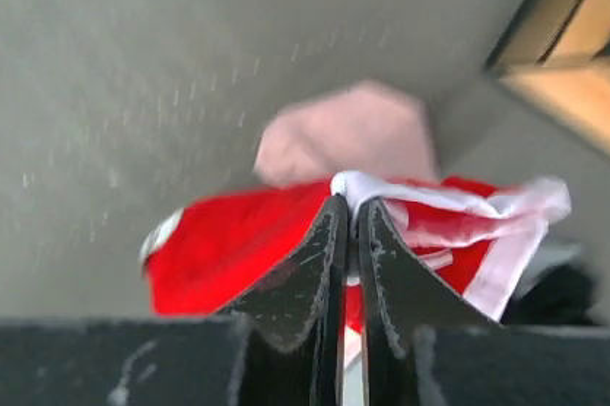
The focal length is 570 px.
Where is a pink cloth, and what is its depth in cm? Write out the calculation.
Pixel: (368, 126)
Endpoints: (263, 135), (428, 129)
Apparent size = sqrt((428 - 263)^2 + (135 - 129)^2) = 165 px
Actual size ≈ 11.3 cm
Distance from the camera = focal length * actual size / apparent size = 570 * 11.3 / 165 = 39.0 cm
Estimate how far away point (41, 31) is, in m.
0.371
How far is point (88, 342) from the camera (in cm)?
3.3
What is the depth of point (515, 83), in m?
0.413
